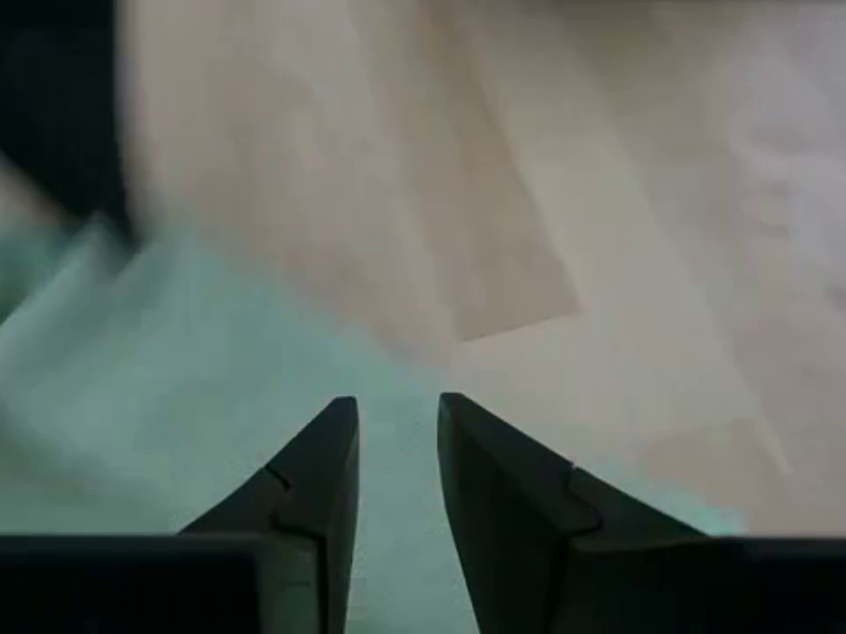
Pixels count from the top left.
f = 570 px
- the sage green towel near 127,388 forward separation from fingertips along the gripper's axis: 0.086 metres
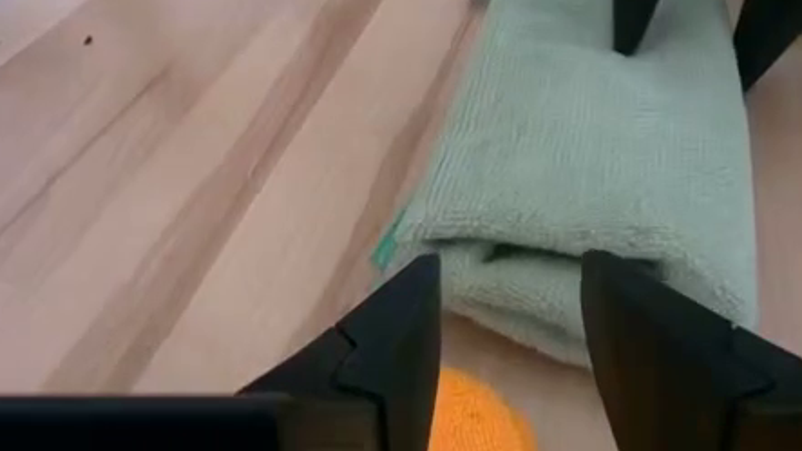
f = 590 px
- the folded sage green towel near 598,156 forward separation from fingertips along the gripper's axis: 0.076 metres
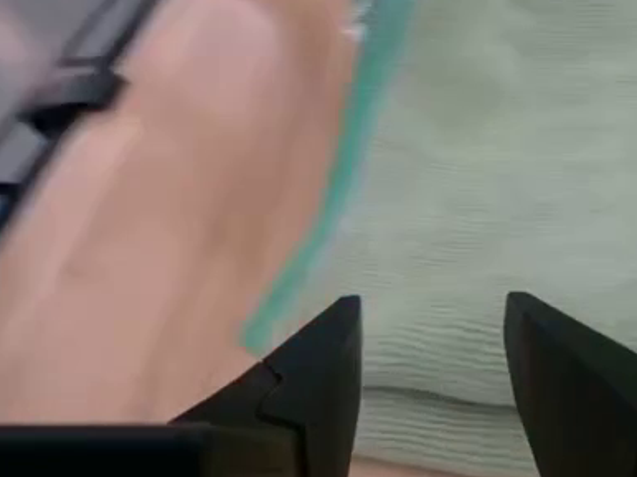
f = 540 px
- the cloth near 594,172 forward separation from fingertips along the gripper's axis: 0.086 metres
